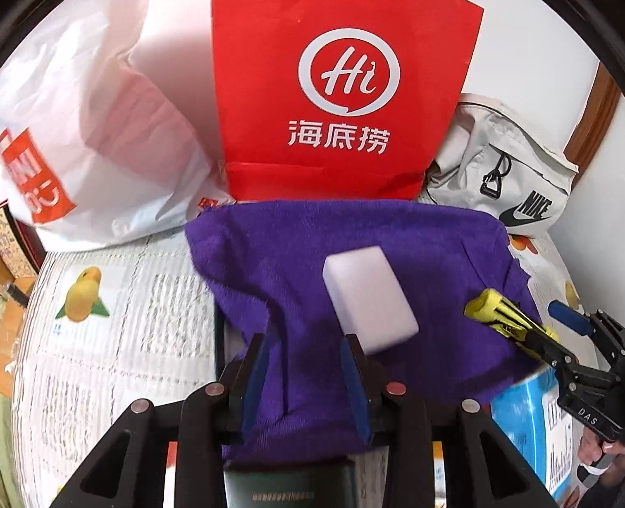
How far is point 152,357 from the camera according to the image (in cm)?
16.4

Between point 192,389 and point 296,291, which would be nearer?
point 192,389

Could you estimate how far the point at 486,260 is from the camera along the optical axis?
0.262m

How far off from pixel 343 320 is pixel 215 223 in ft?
0.436

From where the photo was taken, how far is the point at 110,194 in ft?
0.506

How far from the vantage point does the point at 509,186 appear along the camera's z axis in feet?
0.841

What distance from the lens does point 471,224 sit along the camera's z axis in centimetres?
28.1

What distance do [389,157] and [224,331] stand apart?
224mm

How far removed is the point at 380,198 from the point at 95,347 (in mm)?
338

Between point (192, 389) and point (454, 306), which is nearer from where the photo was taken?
point (192, 389)

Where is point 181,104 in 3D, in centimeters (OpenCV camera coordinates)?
(-14.2, -17.1, 22.0)

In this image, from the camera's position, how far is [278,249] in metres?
0.234

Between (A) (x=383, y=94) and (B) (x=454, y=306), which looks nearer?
(A) (x=383, y=94)

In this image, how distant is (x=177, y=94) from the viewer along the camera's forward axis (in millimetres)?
218

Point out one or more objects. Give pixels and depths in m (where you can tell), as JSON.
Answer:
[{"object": "sock", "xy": [499, 312], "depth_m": 0.183}, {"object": "white sponge block", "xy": [367, 295], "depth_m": 0.184}, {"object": "red paper bag", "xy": [342, 93], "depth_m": 0.186}, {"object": "white plastic bag", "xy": [89, 126]}, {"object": "purple towel", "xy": [350, 246]}]

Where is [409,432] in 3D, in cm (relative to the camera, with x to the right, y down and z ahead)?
(2.7, 4.8, 5.3)

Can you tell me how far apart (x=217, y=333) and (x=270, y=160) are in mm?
172

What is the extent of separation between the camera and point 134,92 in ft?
0.425
